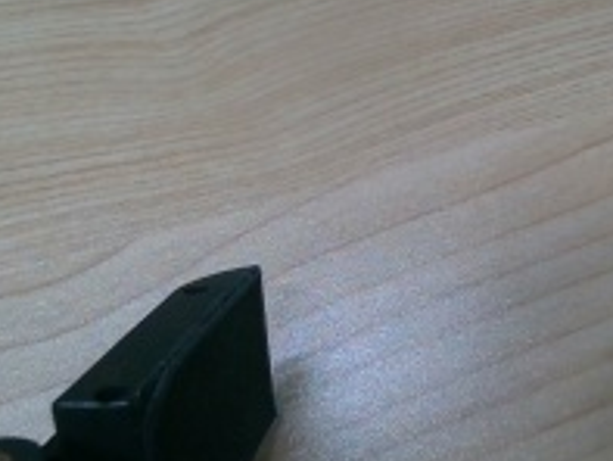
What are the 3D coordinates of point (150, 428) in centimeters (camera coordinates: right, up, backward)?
(-1.4, -1.8, -6.5)

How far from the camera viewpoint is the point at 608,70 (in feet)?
0.43

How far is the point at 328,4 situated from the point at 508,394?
0.10m

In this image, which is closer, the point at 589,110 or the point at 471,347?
the point at 471,347

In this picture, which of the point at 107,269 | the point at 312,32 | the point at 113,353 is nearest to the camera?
the point at 113,353

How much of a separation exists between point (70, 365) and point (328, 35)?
0.269 feet

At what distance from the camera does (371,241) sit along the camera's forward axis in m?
0.12

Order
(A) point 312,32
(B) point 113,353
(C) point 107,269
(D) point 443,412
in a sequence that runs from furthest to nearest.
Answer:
(A) point 312,32 > (C) point 107,269 > (D) point 443,412 > (B) point 113,353

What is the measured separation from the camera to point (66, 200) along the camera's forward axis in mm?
133

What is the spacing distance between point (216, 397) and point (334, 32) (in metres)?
0.09

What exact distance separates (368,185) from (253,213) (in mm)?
21

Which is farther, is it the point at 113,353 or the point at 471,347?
the point at 471,347

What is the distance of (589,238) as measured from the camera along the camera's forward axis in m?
0.11

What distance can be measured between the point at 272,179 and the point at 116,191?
0.03 metres

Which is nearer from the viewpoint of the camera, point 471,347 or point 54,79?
point 471,347

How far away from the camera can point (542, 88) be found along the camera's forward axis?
132 mm

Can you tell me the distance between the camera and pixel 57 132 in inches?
5.62

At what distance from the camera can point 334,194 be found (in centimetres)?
12.5

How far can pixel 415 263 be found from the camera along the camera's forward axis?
0.12 m

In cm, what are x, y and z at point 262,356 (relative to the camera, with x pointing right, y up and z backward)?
(-0.5, -1.6, -8.9)

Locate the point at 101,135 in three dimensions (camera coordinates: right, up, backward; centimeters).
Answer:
(-3.8, 1.8, -14.1)

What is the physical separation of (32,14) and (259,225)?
0.253 feet

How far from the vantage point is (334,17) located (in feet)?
0.49
